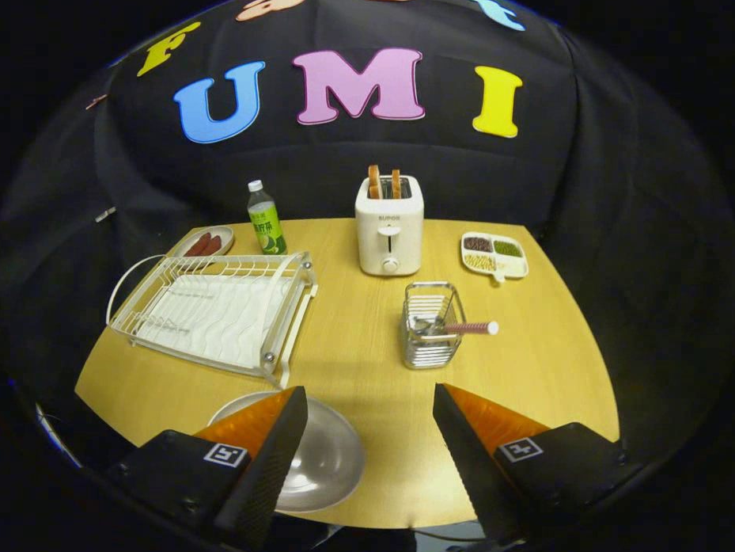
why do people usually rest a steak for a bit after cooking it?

so it keeps its juices

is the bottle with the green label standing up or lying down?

standing upright

depth of the green bottle seen at (x=267, y=219)
[inches] Reply in plain English.

The camera depth at the green bottle seen at (x=267, y=219) is 20.0 inches.

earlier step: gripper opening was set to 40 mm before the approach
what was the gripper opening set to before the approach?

40 mm

How far away does the surface at (x=464, y=463) sit from the point where this was shot? [inches] Reply in plain English.

The depth of the surface at (x=464, y=463) is 3.0 inches.

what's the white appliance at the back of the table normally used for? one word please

toasting

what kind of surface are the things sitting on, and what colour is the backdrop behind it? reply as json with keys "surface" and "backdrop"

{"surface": "wooden table", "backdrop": "black"}

Let me know the depth of the point seen at (x=471, y=327). [inches] Reply in plain English.

The camera depth at the point seen at (x=471, y=327) is 9.4 inches.

